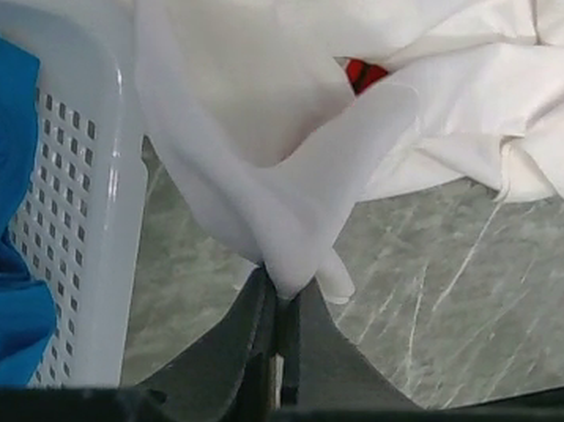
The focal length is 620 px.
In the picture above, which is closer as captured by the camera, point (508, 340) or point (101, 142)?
point (101, 142)

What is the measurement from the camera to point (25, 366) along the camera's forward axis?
0.904 feet

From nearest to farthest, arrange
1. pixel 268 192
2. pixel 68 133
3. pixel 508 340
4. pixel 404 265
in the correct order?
pixel 268 192
pixel 68 133
pixel 404 265
pixel 508 340

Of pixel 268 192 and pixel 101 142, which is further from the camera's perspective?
pixel 101 142

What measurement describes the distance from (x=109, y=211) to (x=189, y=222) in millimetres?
133

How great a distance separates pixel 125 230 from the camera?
23.7 centimetres

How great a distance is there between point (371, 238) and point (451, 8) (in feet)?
0.524

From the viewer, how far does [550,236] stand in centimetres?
51.7

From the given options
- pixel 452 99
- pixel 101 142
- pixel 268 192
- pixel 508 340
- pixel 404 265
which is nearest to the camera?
pixel 268 192

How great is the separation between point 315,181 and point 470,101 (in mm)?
245

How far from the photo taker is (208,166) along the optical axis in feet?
0.494

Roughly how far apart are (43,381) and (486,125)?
29.4 cm

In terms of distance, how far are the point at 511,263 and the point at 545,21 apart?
20.6cm

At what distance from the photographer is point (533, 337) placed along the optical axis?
1.837 ft

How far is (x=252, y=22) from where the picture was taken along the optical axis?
1.049 feet

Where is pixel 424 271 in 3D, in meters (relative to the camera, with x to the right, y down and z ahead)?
(0.109, 0.046, 0.465)

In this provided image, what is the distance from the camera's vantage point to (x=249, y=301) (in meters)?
0.121

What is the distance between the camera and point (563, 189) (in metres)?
0.419

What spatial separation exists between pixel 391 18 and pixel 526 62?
0.108 metres

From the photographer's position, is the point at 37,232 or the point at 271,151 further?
the point at 271,151

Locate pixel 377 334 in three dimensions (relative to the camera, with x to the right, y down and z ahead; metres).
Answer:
(0.073, 0.094, 0.467)

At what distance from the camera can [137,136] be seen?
0.743ft

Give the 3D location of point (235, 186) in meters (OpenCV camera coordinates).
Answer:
(-0.011, -0.006, 0.146)
